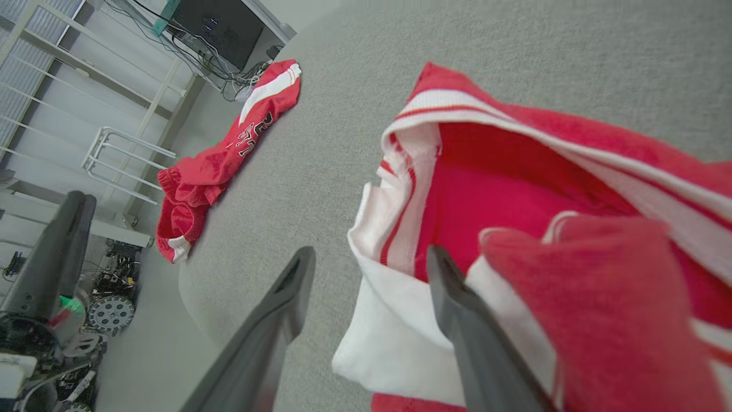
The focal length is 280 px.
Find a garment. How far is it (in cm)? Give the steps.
Location: (194, 182)
Edge pixels: (156, 237), (281, 62)
Span in the image = sqrt((281 - 156)^2 + (237 - 62)^2) = 215 px
Actual span ≈ 28.7 cm
Depth = focal length * actual span / span in the image = 280 * 28.7 / 215 = 37.4 cm
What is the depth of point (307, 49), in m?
0.379
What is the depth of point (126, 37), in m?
1.980
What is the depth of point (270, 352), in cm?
6.8
